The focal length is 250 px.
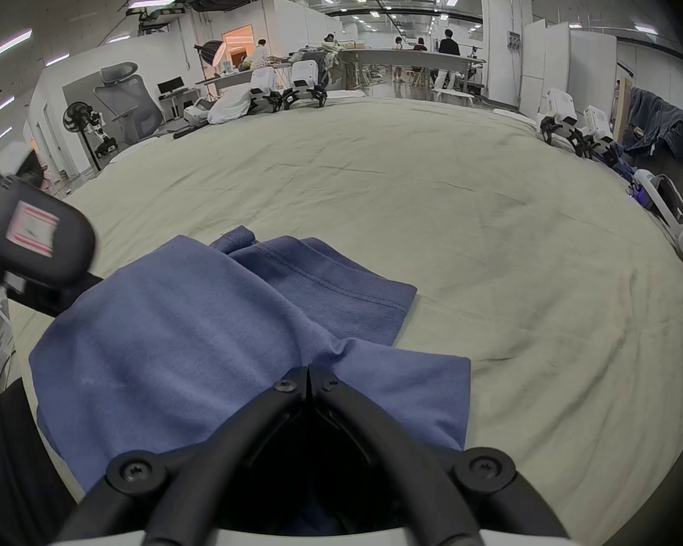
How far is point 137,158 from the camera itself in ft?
1.763

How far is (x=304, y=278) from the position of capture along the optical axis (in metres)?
0.165

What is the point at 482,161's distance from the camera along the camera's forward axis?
31.6 cm

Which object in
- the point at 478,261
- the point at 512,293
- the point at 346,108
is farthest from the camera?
the point at 346,108

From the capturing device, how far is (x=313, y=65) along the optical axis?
2.148 ft

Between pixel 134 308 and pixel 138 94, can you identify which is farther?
pixel 138 94

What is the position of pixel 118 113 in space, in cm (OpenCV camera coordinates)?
(-153.1, -112.7, 97.8)

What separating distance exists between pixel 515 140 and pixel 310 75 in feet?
2.172

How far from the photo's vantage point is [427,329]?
0.453ft

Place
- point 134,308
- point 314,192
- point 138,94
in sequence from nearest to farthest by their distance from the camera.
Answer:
point 134,308, point 314,192, point 138,94

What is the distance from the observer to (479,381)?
11.3 centimetres

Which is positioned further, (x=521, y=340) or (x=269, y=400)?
(x=521, y=340)

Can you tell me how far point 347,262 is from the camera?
172 mm

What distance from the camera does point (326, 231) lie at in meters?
0.203

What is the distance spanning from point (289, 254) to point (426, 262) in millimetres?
98

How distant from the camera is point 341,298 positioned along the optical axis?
15.5cm

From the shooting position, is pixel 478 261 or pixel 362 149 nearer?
pixel 478 261

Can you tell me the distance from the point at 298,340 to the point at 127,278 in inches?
4.74

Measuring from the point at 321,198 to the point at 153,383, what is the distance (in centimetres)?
21.5

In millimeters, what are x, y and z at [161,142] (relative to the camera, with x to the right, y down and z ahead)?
(-652, -485, 655)

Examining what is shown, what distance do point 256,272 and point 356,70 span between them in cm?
252.8

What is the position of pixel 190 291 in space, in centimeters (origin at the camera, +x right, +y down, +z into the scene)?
(-8.7, 1.2, 12.4)

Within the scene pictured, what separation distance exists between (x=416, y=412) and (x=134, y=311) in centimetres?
15.8
